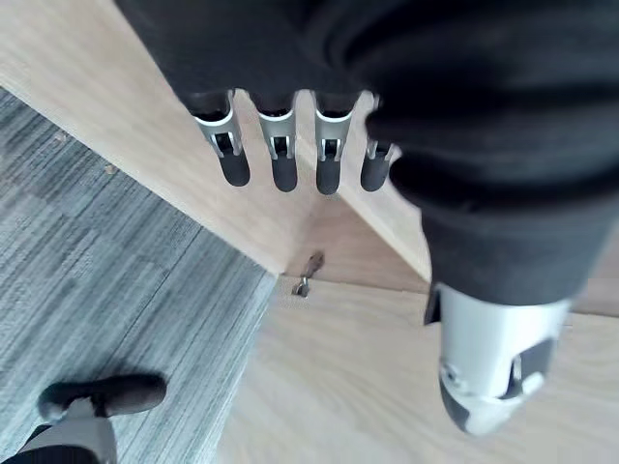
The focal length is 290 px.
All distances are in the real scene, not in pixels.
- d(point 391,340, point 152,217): 50 cm
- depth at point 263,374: 58 cm
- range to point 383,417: 36 cm
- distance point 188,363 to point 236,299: 16 cm
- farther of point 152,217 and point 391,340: Point 152,217
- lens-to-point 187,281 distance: 62 cm
